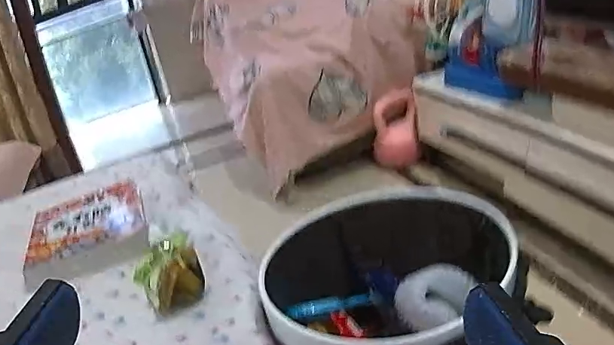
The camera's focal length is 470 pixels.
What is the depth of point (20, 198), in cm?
77.9
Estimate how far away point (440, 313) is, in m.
0.317
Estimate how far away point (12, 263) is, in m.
0.543
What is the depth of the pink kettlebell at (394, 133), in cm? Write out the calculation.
Physical size ≈ 26.7 cm
Opposite edges: (390, 92), (398, 169)
Apparent size = sqrt((398 - 390)^2 + (169 - 92)^2) = 77 px
Distance from the camera = focal length * physical size / apparent size = 470 * 26.7 / 77 = 163.0 cm
